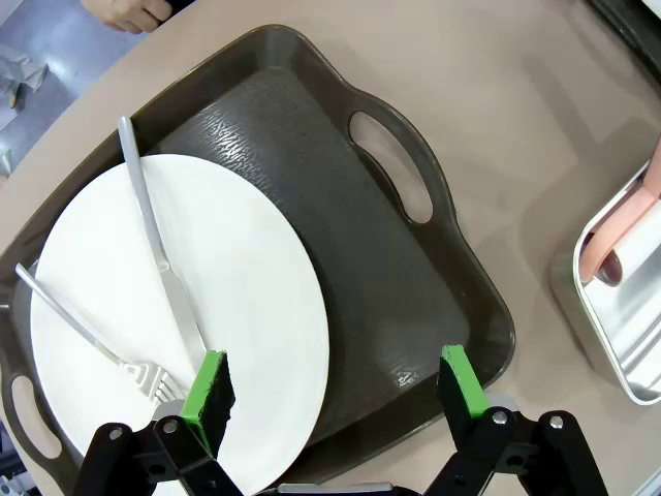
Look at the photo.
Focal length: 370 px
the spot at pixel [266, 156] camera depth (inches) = 9.9
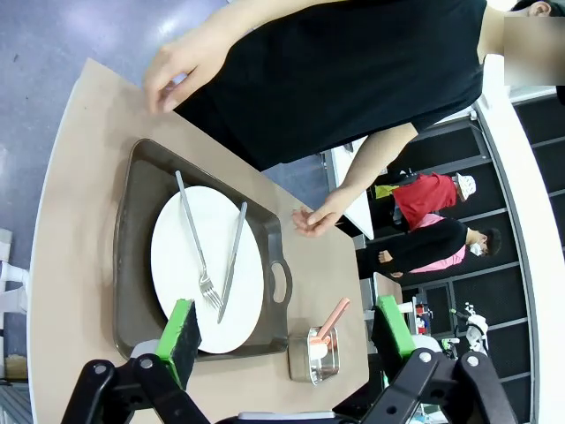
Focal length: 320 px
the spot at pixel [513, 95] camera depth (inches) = 123.0
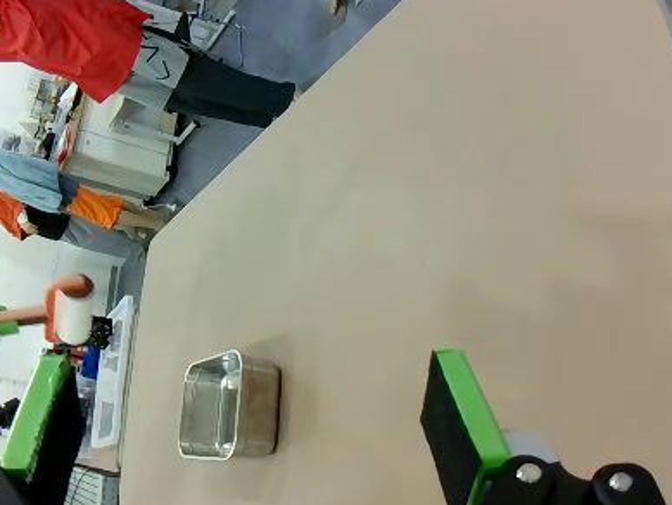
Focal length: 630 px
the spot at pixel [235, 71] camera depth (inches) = 100.9
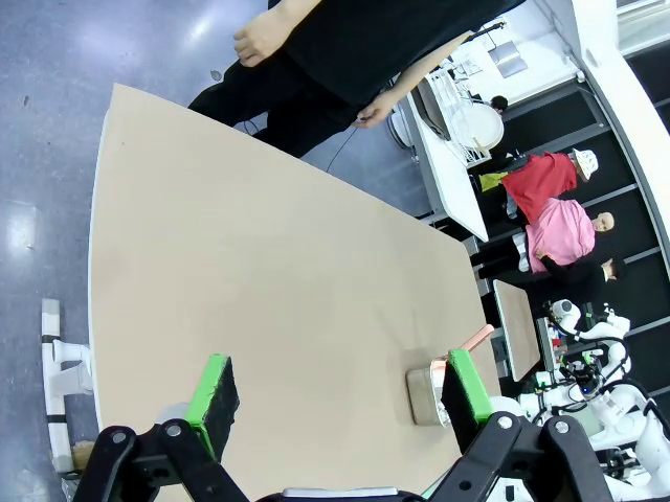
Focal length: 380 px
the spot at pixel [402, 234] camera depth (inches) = 33.2
